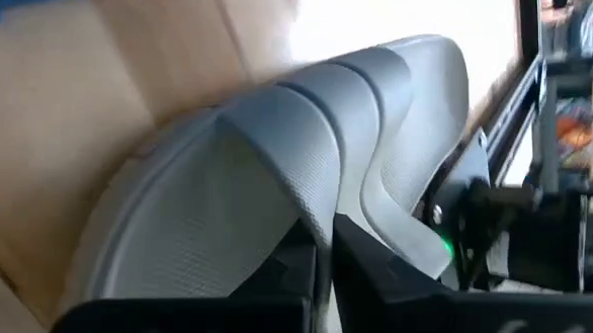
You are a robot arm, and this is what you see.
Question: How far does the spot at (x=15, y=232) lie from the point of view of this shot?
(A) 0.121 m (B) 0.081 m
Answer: (B) 0.081 m

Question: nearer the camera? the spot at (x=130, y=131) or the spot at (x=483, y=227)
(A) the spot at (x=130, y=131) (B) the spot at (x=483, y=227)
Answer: (A) the spot at (x=130, y=131)

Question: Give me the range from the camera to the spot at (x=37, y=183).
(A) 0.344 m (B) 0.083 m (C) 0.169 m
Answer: (B) 0.083 m

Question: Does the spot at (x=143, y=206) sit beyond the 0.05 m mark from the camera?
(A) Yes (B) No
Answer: (A) Yes

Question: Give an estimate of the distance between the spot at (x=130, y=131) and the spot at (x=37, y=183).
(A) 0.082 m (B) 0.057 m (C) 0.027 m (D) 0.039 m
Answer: (C) 0.027 m

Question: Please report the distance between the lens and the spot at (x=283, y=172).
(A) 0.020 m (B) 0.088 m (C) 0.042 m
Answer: (B) 0.088 m

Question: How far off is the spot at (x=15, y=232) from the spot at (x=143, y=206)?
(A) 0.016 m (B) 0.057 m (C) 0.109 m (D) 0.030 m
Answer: (D) 0.030 m

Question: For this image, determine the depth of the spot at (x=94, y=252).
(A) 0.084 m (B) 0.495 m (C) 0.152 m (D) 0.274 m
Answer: (A) 0.084 m

